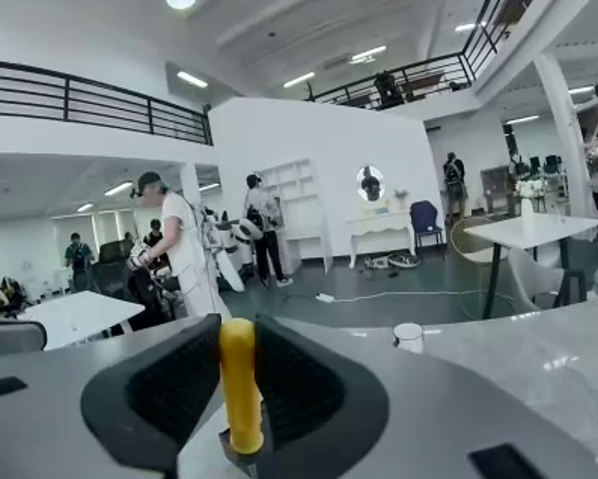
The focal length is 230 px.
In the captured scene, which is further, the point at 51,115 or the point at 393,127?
the point at 393,127

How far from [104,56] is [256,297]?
15.437ft

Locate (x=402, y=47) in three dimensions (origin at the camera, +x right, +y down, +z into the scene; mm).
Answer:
(4057, -6371, 6314)

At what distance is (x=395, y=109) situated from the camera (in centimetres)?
448.5

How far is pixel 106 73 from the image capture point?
219.5 cm

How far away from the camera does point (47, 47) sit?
122.2 centimetres

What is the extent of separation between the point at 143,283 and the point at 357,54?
8638 millimetres

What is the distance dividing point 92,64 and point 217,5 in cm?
355.6

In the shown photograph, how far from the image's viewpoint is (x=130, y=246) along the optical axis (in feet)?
5.394

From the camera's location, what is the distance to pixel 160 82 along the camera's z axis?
10.563 ft

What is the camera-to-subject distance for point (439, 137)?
512.5 centimetres

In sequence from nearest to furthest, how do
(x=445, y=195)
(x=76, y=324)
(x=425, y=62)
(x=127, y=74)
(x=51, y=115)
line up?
(x=76, y=324), (x=51, y=115), (x=127, y=74), (x=425, y=62), (x=445, y=195)

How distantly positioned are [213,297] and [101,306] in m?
0.822

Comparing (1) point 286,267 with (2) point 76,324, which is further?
(1) point 286,267

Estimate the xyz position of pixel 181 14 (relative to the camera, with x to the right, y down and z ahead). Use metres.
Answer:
(-2.476, -5.378, 3.350)

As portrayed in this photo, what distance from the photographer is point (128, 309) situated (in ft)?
3.562

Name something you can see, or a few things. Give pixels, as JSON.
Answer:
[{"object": "handle", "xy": [238, 383]}]

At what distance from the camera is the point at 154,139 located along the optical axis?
2.951 m
